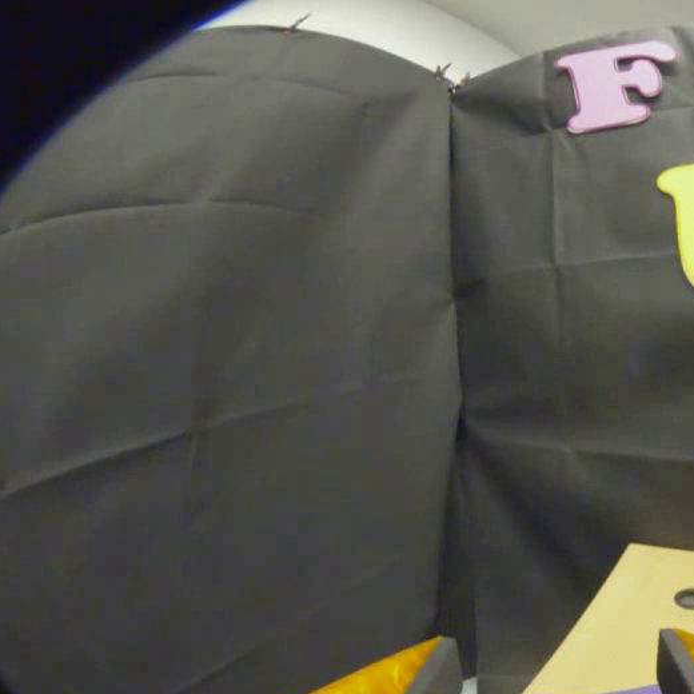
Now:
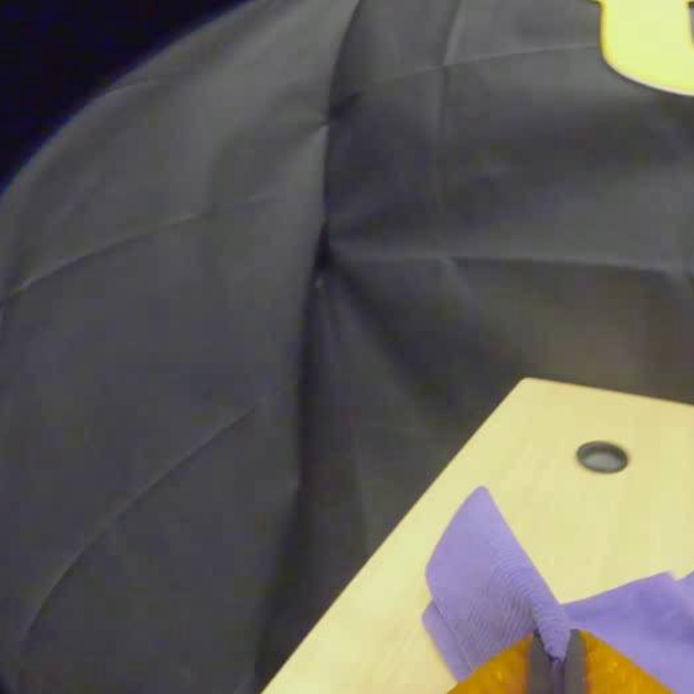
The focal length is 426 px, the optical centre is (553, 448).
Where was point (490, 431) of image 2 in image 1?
[614, 582]
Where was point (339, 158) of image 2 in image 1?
[472, 347]
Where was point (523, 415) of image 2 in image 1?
[634, 573]
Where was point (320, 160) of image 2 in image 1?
[454, 345]
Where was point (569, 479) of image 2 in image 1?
[670, 615]
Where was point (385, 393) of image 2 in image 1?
[511, 545]
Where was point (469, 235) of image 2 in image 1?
[588, 431]
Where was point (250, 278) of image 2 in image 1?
[406, 445]
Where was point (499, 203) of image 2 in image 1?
[611, 408]
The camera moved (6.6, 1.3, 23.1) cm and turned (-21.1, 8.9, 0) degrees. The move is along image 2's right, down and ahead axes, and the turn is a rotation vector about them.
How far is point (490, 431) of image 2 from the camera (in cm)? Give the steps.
Match in image 1: (614, 582)
Lens distortion: too large to triangulate
Depth by eye ≈ 49.1 cm
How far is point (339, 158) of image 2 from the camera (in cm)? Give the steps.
Match in image 1: (472, 347)
Lens distortion: too large to triangulate
Depth by eye ≈ 53.1 cm
